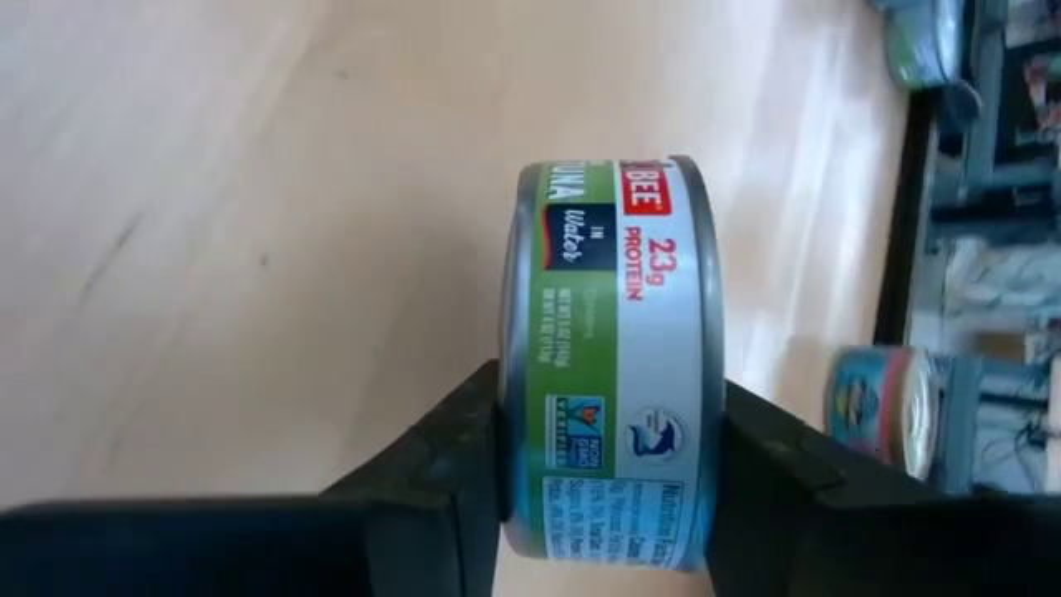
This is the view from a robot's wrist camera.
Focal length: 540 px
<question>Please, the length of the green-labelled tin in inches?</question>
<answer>~2.7 inches</answer>
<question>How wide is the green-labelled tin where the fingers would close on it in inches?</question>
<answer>~1.3 inches</answer>
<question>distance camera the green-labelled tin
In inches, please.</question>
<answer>~3.1 inches</answer>
